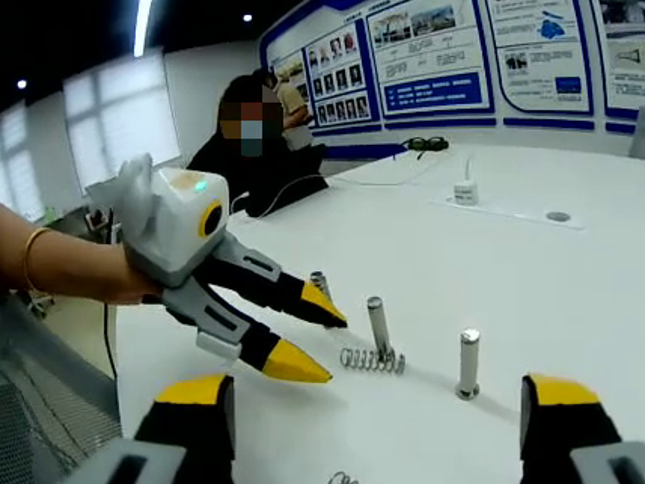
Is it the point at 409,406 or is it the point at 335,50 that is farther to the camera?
the point at 335,50

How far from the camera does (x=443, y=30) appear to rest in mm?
1949

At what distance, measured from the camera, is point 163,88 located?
3.968 m

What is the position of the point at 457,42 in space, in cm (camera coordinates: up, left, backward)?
(153.2, -96.7, -191.0)

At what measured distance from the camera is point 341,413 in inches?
8.12

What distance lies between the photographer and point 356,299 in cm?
34.0

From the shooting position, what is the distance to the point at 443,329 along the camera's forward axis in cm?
25.9

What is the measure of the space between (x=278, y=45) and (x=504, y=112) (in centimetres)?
343.9

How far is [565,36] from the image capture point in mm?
1220

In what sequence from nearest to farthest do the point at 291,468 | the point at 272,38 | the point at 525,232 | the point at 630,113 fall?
1. the point at 291,468
2. the point at 525,232
3. the point at 630,113
4. the point at 272,38

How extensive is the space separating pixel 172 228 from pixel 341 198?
571 mm

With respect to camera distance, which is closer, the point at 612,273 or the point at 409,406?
the point at 409,406

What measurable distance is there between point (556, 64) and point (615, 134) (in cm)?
60.3

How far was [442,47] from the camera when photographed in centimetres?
203.9

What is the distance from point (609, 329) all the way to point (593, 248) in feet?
0.520

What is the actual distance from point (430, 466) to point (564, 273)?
0.253 m

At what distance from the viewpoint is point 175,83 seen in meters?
4.057

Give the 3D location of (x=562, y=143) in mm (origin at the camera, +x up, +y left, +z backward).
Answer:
(663, -1584, -1599)

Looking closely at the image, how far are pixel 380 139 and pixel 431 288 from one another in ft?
9.956

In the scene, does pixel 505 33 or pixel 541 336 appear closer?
pixel 541 336

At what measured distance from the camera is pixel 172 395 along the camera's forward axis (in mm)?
86

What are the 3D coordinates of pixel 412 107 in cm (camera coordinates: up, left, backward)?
(121.2, -77.4, -258.5)

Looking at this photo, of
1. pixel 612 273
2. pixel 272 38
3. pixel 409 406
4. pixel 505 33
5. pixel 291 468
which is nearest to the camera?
pixel 291 468
